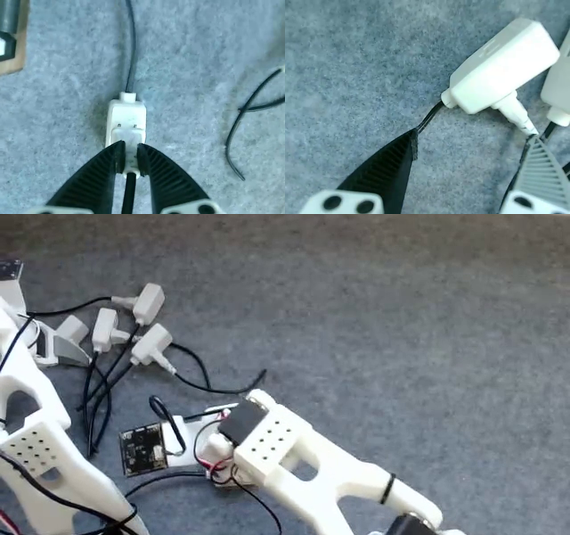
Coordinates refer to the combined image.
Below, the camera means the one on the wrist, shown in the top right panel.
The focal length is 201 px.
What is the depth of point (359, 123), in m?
0.14
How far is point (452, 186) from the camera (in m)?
0.14
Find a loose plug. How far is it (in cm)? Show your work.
Location: (503, 62)
Edges: (492, 107), (522, 18)
Span in pixels = √((522 - 492)² + (107 - 18)²) = 94 px
Real span ≈ 4.4 cm
Depth = focal length × real span / span in pixels = 201 × 4.4 / 94 = 9.4 cm
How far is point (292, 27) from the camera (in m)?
0.12
